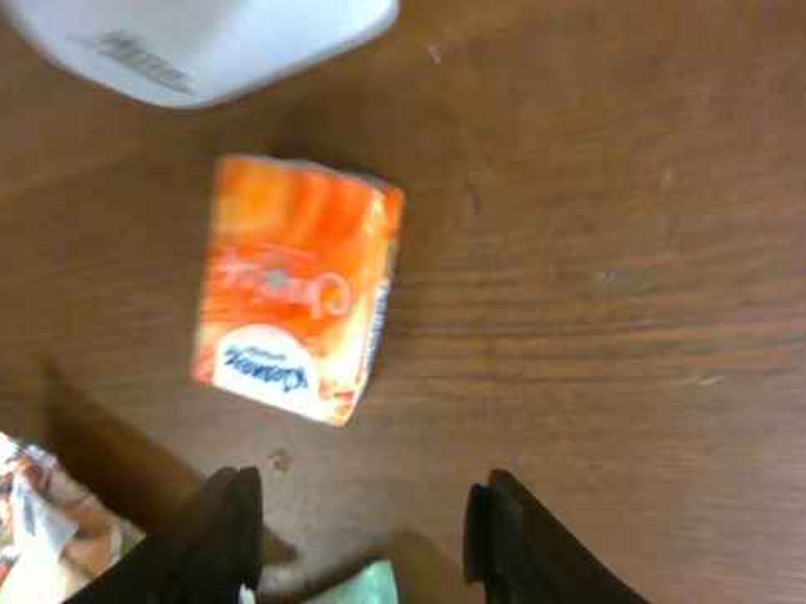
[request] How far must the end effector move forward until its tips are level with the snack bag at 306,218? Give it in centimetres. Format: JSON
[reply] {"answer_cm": 8.0}
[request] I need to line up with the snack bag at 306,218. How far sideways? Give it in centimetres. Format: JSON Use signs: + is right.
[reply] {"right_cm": -1.5}
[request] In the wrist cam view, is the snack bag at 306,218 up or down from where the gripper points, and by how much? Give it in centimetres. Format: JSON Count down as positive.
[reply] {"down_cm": -2.7}
